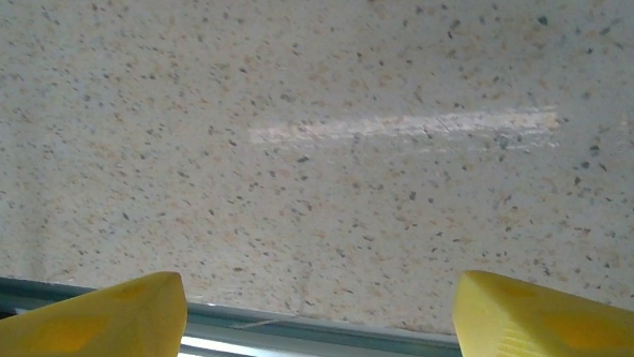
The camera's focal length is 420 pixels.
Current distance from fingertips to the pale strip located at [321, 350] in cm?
Around 17.4 cm
